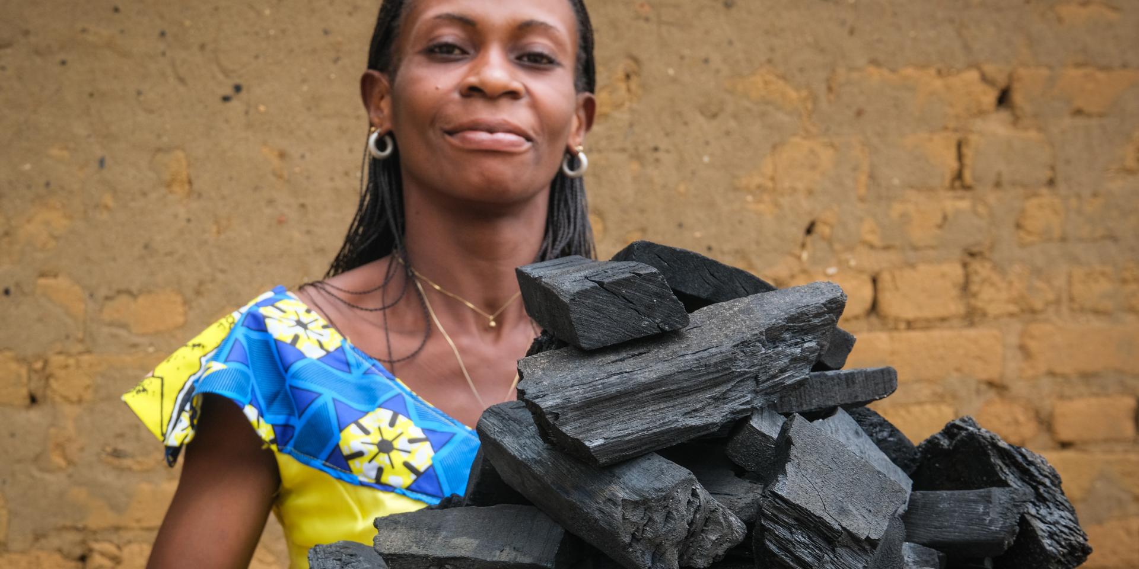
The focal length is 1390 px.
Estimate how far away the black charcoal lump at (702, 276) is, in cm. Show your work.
Edge pixels: (633, 242), (766, 291)
Actual size ≈ 7.3 cm
Apparent size = √((766 - 633)² + (291 - 242)²) = 142 px
Depth = focal length · actual size / apparent size = 1390 · 7.3 / 142 = 71.5 cm
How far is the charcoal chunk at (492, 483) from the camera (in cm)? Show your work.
Edge pixels: (478, 450), (529, 504)
Actual size ≈ 3.9 cm
Apparent size = √((529 - 478)² + (504 - 450)²) = 74 px
Depth = focal length · actual size / apparent size = 1390 · 3.9 / 74 = 73.3 cm
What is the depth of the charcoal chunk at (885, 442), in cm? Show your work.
Edge pixels: (854, 408), (915, 469)
Actual size ≈ 4.8 cm
Apparent size = √((915 - 854)² + (469 - 408)²) = 86 px
Depth = focal length · actual size / apparent size = 1390 · 4.8 / 86 = 77.6 cm
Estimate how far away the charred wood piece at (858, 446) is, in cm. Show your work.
Edge pixels: (815, 420), (911, 491)
Actual size ≈ 6.2 cm
Apparent size = √((911 - 815)² + (491 - 420)²) = 119 px
Depth = focal length · actual size / apparent size = 1390 · 6.2 / 119 = 72.4 cm
